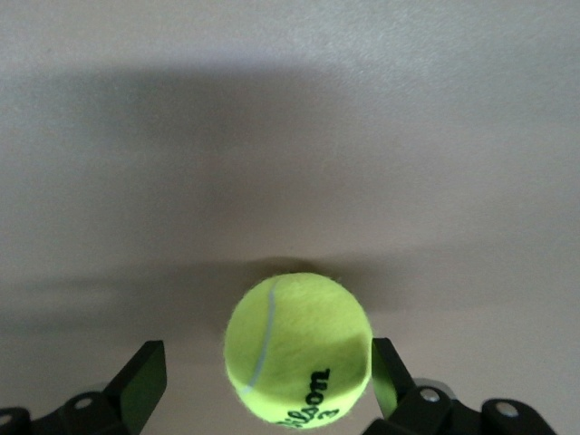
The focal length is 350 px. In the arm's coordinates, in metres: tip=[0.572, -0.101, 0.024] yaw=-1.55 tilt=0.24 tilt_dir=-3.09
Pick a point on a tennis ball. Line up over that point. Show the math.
Tennis ball: pixel (296, 349)
Spot straight below the gripper: (269, 346)
Gap right in the picture ≈ 0.011 m
Gap up in the picture ≈ 0.023 m
Picture right, in the arm's axes = (cos(yaw), sin(yaw)) = (cos(-1.55), sin(-1.55)) = (0.021, -1.000)
Picture up, in the arm's axes = (-sin(yaw), cos(yaw)) = (1.000, 0.021)
Move = gap right × picture right + gap up × picture up = 0.011 × (0.021, -1.000) + 0.023 × (1.000, 0.021) = (0.023, -0.011) m
Goal = tip + move = (0.572, -0.101) + (0.023, -0.011) = (0.595, -0.112) m
Length of the move = √(0.023² + (-0.011)²) = 0.025 m
Lined up before the move (within 0.02 m)? 0.025 ≥ 0.02, so no
